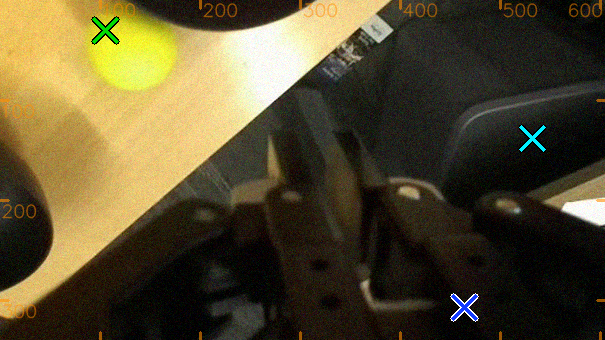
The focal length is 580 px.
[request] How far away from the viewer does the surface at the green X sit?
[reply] 348mm.
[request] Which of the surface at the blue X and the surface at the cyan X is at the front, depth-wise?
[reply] The surface at the blue X.
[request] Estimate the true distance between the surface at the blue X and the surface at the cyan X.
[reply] 1329mm.
